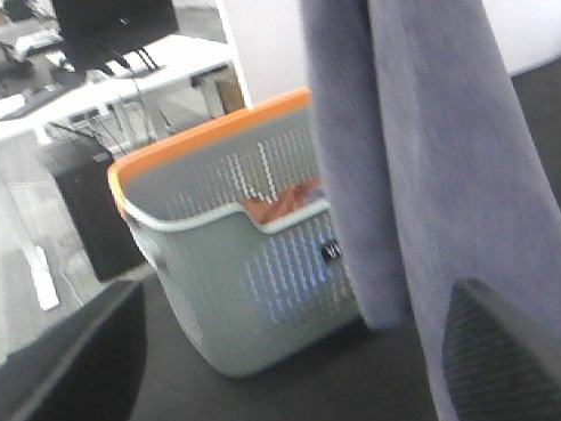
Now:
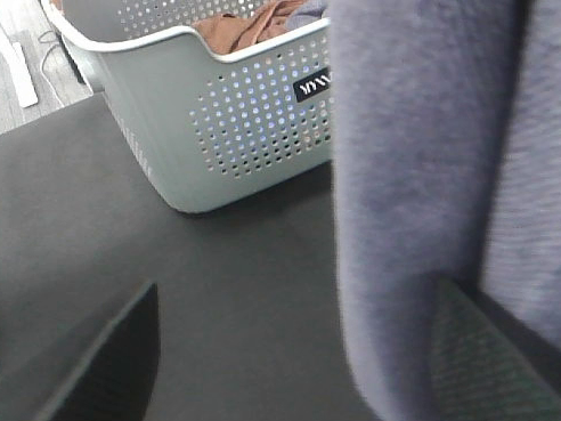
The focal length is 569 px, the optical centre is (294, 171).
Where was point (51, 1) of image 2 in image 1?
[122, 194]
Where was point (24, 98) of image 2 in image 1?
[45, 301]
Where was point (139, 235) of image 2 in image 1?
[190, 401]
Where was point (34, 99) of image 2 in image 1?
[56, 302]
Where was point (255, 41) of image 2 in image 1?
[280, 215]
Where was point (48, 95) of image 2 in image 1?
[68, 296]
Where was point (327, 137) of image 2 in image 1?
[352, 297]
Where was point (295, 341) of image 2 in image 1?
out of view
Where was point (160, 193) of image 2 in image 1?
[207, 359]
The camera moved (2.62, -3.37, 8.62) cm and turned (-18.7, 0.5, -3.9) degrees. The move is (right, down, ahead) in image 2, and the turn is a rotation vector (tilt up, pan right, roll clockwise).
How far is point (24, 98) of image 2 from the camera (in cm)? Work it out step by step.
In image 1: (45, 301)
Lens distortion: small
With the camera's turn undone = (45, 301) rotated by (18.7, -0.5, 3.9) degrees = (41, 96)
Parallax in x = 41 - 24 = 17 px
Pixels from centre = 41 - 294 = -253 px
Depth = (focal length * move right - pixels from centre * move ahead) / parallax = (569 * 2.62 - (-253) * 8.62) / 17 = (1490.78 - (-2180.86)) / 17 = 3671.64 / 17 = 216.0 cm
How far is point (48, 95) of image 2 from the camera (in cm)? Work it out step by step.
In image 1: (68, 296)
Lens distortion: small
With the camera's turn undone = (68, 296) rotated by (18.7, -0.5, 3.9) degrees = (64, 93)
Parallax in x = 64 - 48 = 16 px
Pixels from centre = 64 - 294 = -230 px
Depth = (focal length * move right - pixels from centre * move ahead) / parallax = (569 * 2.62 - (-230) * 8.62) / 16 = (1490.78 - (-1982.6)) / 16 = 3473.38 / 16 = 217.1 cm
